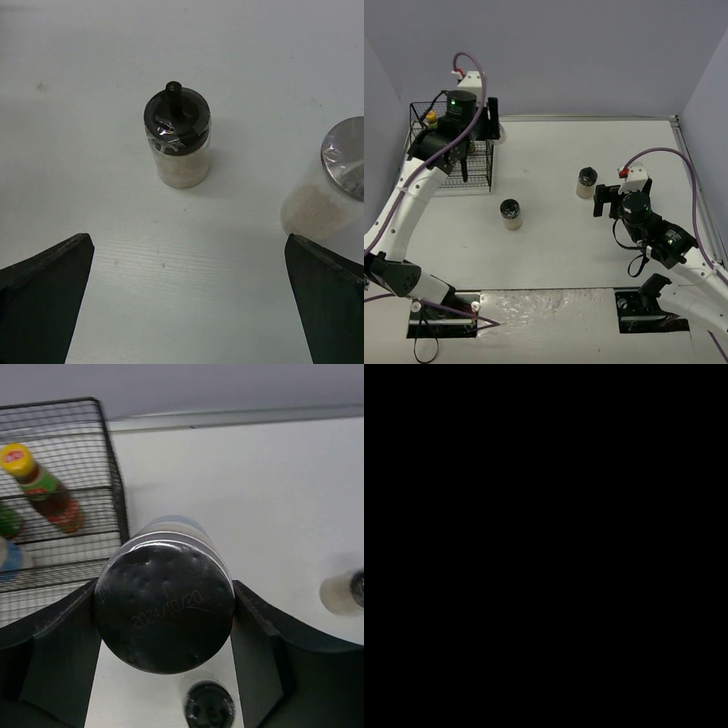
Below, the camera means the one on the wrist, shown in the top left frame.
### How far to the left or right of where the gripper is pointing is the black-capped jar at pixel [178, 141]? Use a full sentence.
Centering the tool tip on the black-capped jar at pixel [178, 141] calls for a sideways translation of 0.8 cm to the left.

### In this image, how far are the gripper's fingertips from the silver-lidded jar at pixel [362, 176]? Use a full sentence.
The silver-lidded jar at pixel [362, 176] lies roughly 14.3 cm from the fingertips.

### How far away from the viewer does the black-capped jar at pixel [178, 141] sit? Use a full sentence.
The estimated depth of the black-capped jar at pixel [178, 141] from the camera is 28.6 cm.

